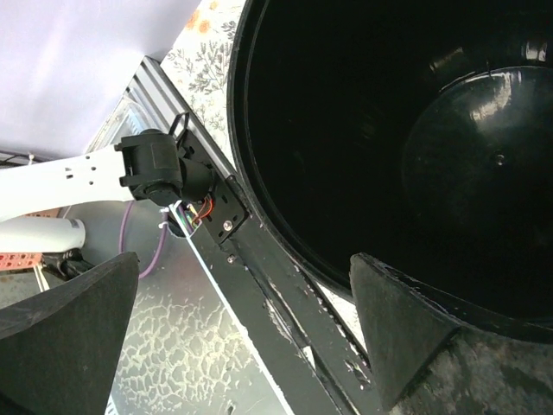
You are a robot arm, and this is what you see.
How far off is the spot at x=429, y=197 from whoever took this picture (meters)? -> Roughly 0.406 meters from the viewpoint.
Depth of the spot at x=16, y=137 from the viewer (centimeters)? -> It's roughly 66.7 centimeters from the lens.
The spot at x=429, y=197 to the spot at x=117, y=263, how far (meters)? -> Looks like 0.357 meters.
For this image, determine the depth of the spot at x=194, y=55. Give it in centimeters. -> About 62.6 centimeters from the camera.
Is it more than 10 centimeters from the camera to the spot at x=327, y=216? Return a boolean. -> true
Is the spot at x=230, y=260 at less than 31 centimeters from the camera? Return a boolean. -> false
